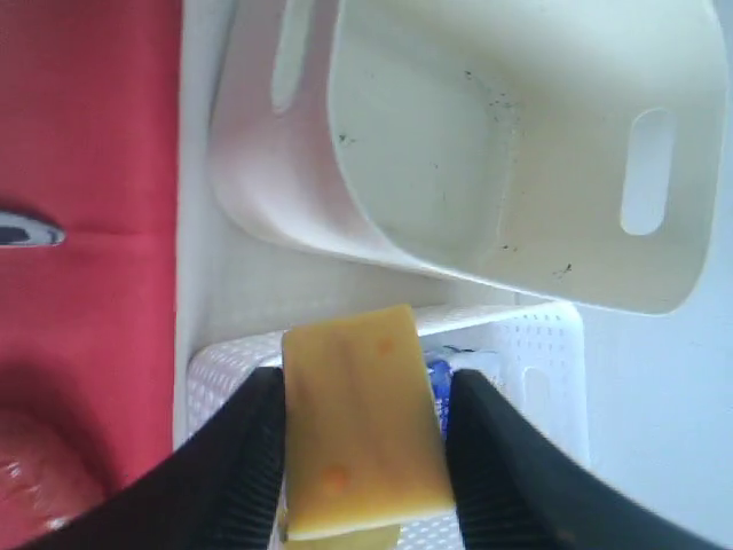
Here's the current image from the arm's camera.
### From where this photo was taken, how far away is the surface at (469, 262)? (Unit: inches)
15.7 inches from the camera.

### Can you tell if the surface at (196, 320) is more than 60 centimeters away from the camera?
no

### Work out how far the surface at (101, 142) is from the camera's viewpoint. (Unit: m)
Depth: 0.262 meters.

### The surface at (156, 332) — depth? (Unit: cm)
Maybe 27.2 centimeters.

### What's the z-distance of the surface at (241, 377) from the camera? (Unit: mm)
I'd estimate 221 millimeters.

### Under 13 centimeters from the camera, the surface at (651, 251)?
no

